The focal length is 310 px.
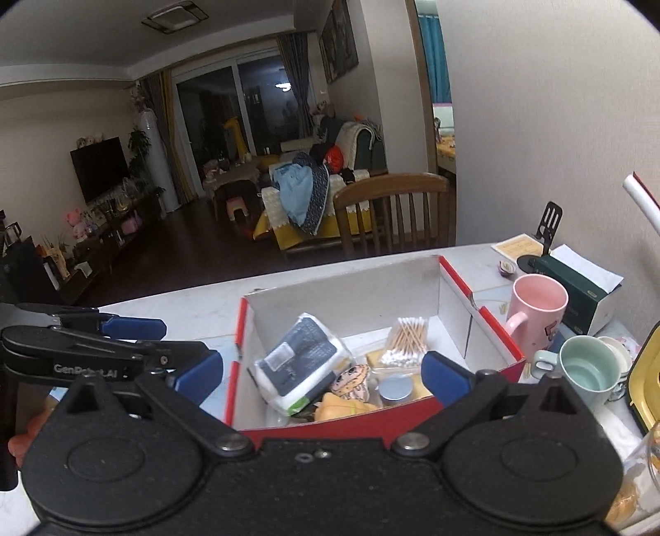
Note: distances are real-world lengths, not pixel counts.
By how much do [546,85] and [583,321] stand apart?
1.631 feet

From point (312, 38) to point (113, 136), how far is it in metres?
3.223

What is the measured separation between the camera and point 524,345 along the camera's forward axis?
333mm

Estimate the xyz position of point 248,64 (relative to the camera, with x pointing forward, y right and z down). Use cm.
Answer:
(375.3, -115.9, -332.7)

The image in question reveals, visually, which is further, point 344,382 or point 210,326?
point 210,326

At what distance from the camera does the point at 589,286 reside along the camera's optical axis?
1.069 feet

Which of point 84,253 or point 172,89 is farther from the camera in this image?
point 172,89

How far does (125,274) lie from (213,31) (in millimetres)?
3473

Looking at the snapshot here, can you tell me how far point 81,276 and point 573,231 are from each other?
3379 millimetres

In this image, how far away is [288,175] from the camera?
1.862m

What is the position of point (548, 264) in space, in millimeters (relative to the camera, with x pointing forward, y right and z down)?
(397, 359, -26)

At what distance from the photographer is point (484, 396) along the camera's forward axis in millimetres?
72

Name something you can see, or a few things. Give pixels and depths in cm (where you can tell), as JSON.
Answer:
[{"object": "pink mug", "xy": [536, 309], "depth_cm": 30.2}, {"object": "green mug", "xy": [586, 367]}, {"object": "small round tin", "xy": [395, 389], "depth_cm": 31.6}]

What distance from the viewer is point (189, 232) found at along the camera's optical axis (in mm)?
3322

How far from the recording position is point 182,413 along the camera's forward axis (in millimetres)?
64

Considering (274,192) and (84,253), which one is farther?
(84,253)

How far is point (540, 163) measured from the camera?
549mm

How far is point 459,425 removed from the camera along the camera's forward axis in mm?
61
